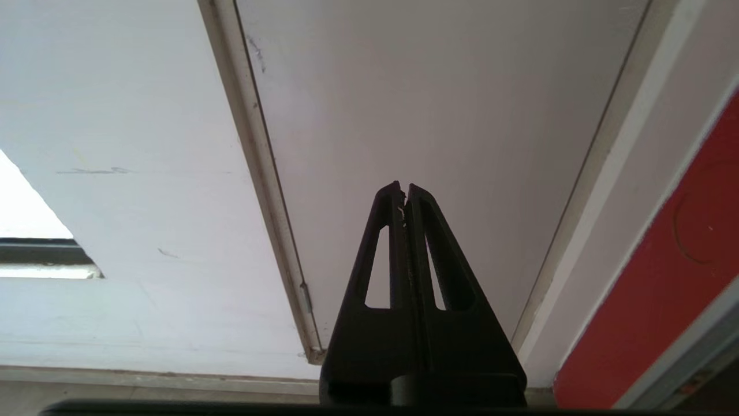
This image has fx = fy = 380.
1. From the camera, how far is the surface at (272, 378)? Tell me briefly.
The camera sees the surface at (272, 378) at a depth of 1.139 metres.
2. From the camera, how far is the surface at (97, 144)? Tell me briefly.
The camera sees the surface at (97, 144) at a depth of 0.603 metres.
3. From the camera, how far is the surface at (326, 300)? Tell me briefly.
The camera sees the surface at (326, 300) at a depth of 0.899 metres.
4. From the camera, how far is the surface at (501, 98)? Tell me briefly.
The camera sees the surface at (501, 98) at a depth of 0.542 metres.
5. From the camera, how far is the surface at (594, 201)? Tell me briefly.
The camera sees the surface at (594, 201) at a depth of 0.634 metres.
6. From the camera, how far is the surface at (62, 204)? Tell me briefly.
The camera sees the surface at (62, 204) at a depth of 0.703 metres.
